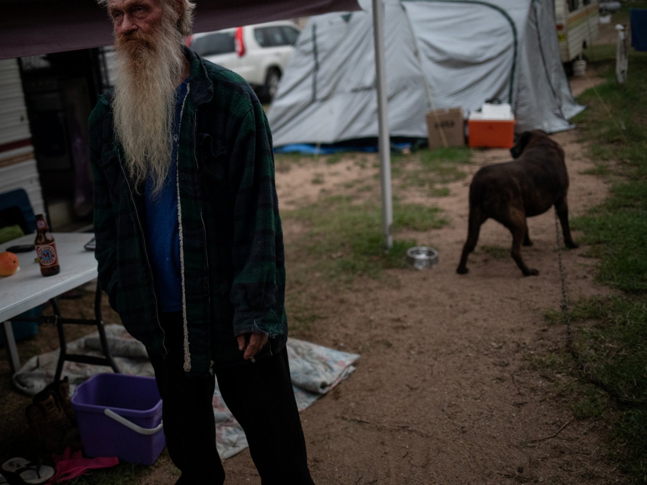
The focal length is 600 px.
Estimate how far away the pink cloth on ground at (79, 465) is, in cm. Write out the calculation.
Edges: (48, 481), (118, 459)
Real size ~ 34.7 cm
Apparent size = sqrt((118 - 48)**2 + (481 - 459)**2) = 73 px
Depth = focal length * real size / apparent size = 600 * 34.7 / 73 = 285.2 cm
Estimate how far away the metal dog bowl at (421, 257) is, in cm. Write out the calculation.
Edges: (406, 257), (438, 257)
Real size ~ 25.6 cm
Apparent size = 438 - 406 = 32 px
Depth = focal length * real size / apparent size = 600 * 25.6 / 32 = 480.0 cm
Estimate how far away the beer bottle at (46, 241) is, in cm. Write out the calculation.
Edges: (38, 214), (51, 275)
Real size ~ 30.8 cm
Apparent size = sqrt((51 - 38)**2 + (275 - 214)**2) = 62 px
Depth = focal length * real size / apparent size = 600 * 30.8 / 62 = 298.1 cm
